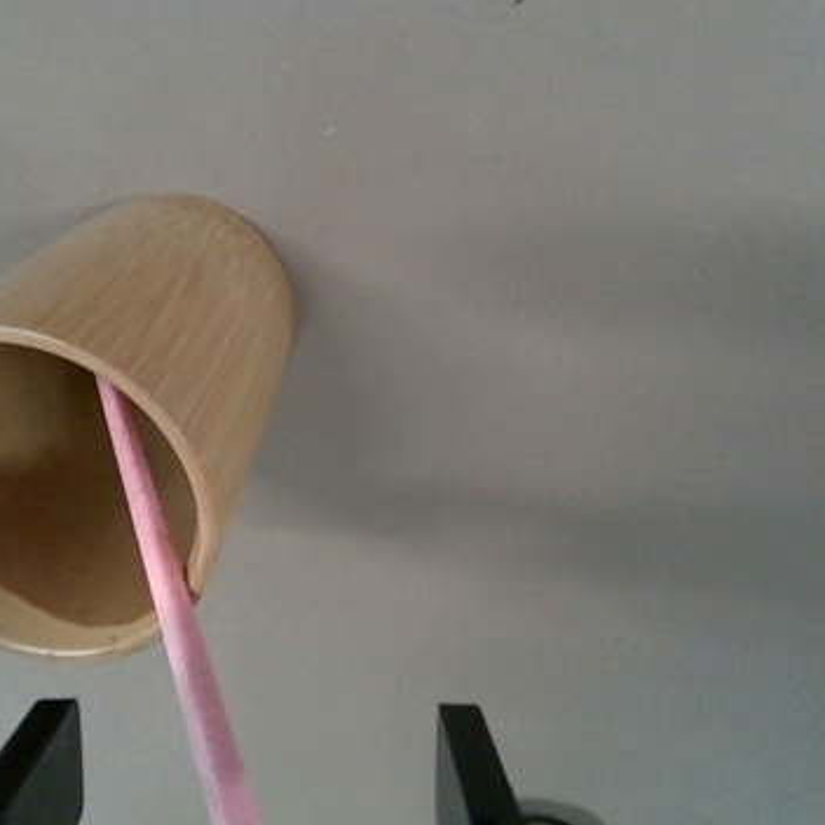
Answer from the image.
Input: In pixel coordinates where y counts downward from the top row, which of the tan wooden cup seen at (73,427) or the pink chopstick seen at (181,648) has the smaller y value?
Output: the tan wooden cup
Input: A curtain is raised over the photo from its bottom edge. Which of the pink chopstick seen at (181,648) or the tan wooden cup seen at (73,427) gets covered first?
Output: the pink chopstick
